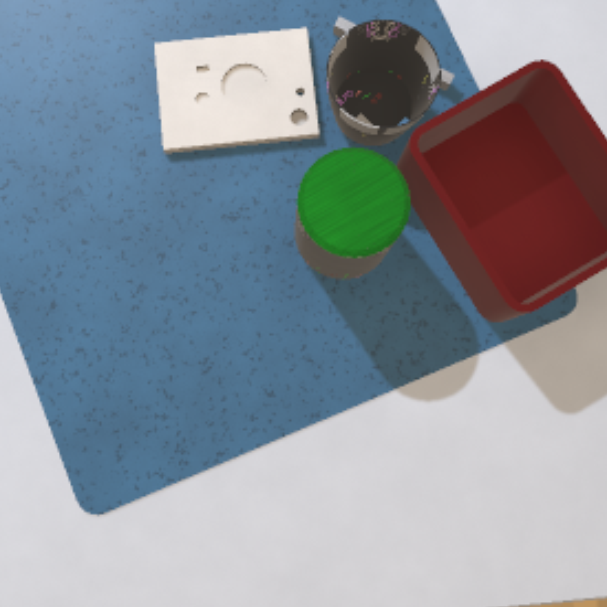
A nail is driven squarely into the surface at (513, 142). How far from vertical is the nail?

0 deg

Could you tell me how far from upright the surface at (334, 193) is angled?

90 deg

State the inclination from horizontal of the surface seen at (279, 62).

0 deg

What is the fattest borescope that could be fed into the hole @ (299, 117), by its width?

0.5 inches

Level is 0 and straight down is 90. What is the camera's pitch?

84 deg

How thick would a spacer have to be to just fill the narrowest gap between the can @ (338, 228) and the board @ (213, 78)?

1.6 inches

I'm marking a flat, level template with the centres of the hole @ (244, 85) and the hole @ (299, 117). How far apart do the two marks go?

2.0 inches

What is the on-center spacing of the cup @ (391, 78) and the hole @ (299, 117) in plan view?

2.3 inches

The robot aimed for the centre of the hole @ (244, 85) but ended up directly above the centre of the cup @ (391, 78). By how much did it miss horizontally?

4.0 inches

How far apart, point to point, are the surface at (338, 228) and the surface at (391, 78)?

7.1 inches

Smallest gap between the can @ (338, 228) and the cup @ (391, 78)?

1.0 inches

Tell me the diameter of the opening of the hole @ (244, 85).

1.4 inches

